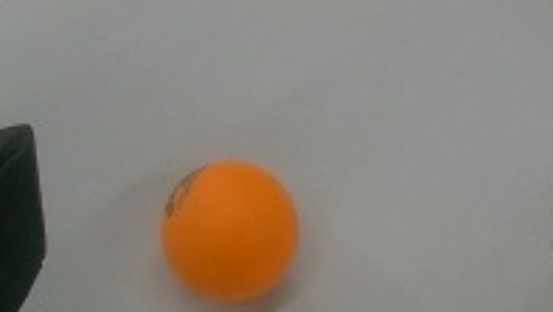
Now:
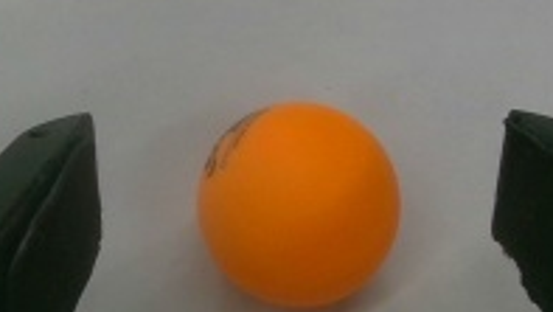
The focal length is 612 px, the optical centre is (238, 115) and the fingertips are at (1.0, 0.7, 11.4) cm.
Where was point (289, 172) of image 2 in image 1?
[224, 209]
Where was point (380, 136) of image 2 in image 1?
[283, 181]
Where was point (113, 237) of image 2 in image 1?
[91, 265]
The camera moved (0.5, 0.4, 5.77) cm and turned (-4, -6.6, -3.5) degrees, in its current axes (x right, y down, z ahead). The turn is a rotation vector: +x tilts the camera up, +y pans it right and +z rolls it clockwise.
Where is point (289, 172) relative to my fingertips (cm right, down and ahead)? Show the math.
In image 1: (224, 209)
Lens distortion: small
Corrected for the turn = (224, 209) rotated by (4, 6.6, 3.5) degrees = (290, 167)
Parallax in y = 167 - 172 = -5 px, too small to triangulate
Depth by eye ≈ 10.7 cm
Right of the camera = (x - centre x) × depth / focal length = (289 - 238) × 10.7 / 612 = 0.9 cm
Down from the camera = (y - centre y) × depth / focal length = (172 - 115) × 10.7 / 612 = 1.0 cm
Offset = (right, down, depth) - fingertips = (0.9, 1.0, 10.7) - (1.0, 0.7, 11.4) = (-0.1, 0.3, -0.7) cm
Between the fingers? yes
